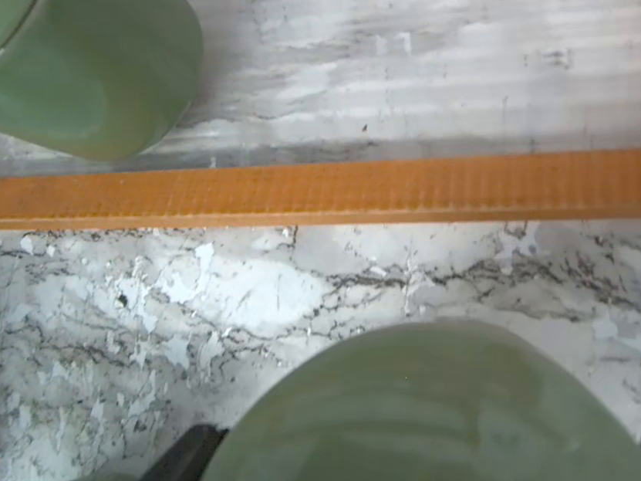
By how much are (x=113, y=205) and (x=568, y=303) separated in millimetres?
172

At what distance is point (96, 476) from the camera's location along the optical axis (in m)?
0.224

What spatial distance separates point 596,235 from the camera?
0.545 feet

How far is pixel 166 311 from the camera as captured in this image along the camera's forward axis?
0.232m

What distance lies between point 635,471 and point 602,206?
3.67 inches

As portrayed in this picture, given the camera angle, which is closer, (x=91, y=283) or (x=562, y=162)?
(x=562, y=162)

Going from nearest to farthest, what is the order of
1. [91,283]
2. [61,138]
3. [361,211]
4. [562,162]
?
[562,162] → [361,211] → [61,138] → [91,283]

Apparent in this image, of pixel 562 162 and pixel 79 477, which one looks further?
pixel 79 477

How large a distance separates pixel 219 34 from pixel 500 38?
126 millimetres

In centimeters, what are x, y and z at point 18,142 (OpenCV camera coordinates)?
(-13.8, -4.6, 27.2)

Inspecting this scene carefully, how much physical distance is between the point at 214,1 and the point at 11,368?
0.563 ft

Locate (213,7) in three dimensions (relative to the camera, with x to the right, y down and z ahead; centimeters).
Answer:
(-4.7, -10.0, 23.9)

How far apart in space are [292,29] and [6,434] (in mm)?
197

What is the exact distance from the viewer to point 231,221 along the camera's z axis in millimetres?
199

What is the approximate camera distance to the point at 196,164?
9.12 inches

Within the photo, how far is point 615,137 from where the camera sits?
16.4cm

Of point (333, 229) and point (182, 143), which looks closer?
point (333, 229)

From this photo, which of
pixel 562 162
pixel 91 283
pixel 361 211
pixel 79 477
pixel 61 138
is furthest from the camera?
pixel 91 283

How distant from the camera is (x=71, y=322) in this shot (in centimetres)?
25.0

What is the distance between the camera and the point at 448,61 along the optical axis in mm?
192

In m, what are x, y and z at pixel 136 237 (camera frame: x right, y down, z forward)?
(-0.075, -0.003, 0.243)

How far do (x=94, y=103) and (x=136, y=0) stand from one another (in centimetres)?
3.4

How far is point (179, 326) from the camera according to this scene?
229 millimetres
